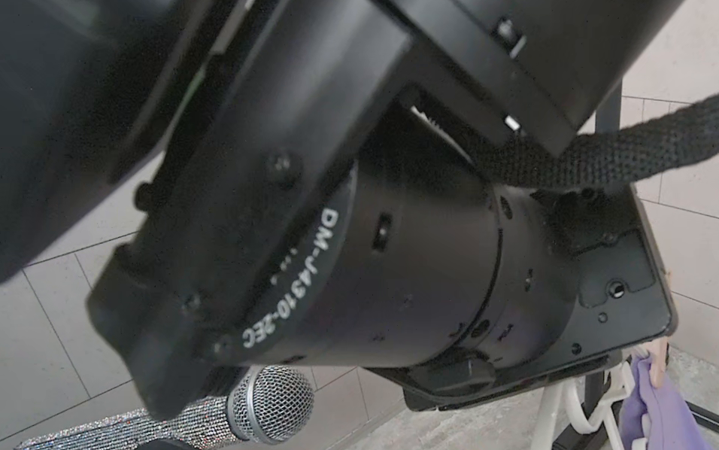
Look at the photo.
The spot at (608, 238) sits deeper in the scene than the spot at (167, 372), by five centimetres.
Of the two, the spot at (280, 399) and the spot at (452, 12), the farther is the spot at (280, 399).
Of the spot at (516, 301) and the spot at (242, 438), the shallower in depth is the spot at (516, 301).
